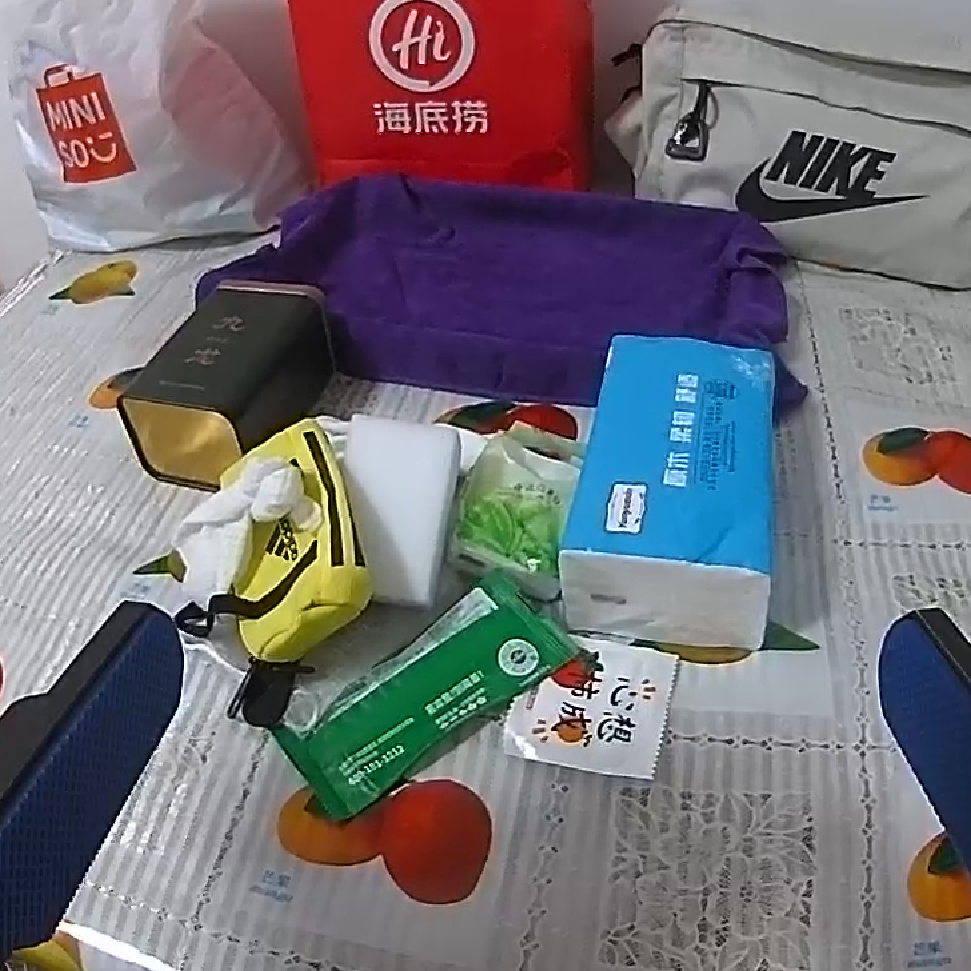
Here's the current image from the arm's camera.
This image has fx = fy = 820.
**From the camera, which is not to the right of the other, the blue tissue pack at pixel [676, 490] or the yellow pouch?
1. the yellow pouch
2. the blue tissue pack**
1

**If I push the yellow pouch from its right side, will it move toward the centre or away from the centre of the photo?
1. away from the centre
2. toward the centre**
1

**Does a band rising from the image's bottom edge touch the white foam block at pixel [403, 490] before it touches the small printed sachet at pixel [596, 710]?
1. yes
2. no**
2

